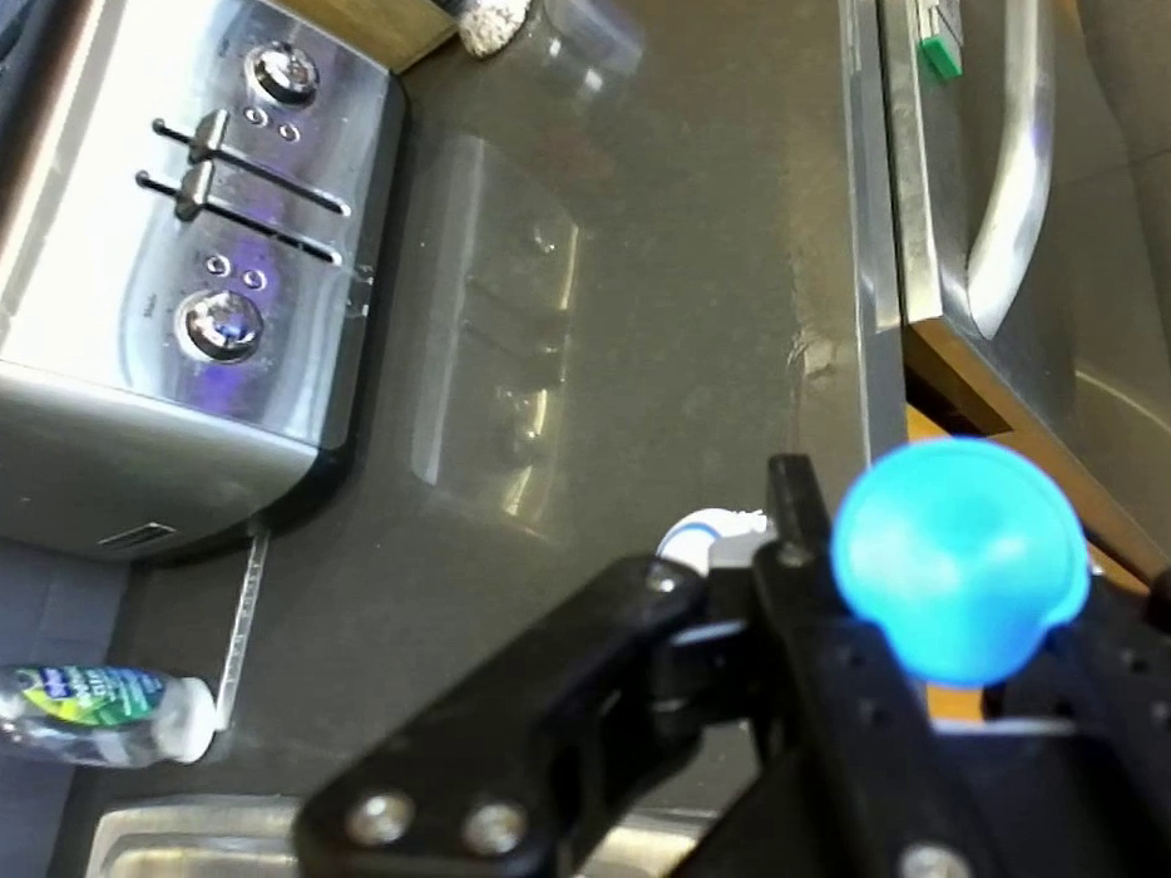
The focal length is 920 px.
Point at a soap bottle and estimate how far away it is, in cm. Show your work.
Position in the image: (72, 716)
Opposite edges: (63, 666), (63, 761)
Apparent span = 761 - 666 = 95 px
Physical span ≈ 5.0 cm
Depth = focal length · physical span / apparent span = 920 · 5.0 / 95 = 48.4 cm
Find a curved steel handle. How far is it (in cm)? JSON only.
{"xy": [1016, 177], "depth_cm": 42.7}
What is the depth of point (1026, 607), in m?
0.112
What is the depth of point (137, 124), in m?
0.474
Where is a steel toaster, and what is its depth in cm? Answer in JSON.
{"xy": [192, 259], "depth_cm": 47.0}
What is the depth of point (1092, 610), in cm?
10.9
